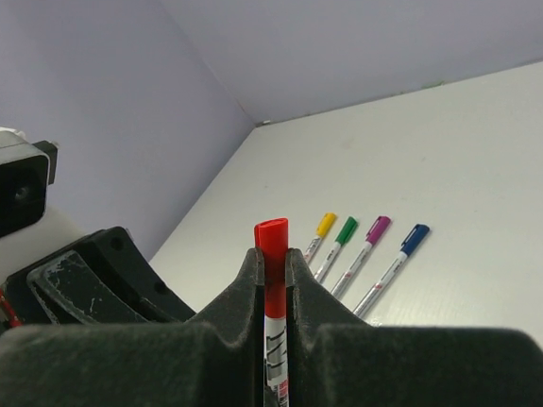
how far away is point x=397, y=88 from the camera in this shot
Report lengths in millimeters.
693
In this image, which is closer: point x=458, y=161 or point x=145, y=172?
point x=458, y=161
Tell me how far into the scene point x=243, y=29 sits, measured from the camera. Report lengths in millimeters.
788
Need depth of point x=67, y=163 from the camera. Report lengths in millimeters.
737
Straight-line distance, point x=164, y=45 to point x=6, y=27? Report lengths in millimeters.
298
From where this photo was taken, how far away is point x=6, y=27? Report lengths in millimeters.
674
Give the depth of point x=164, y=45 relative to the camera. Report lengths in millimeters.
859
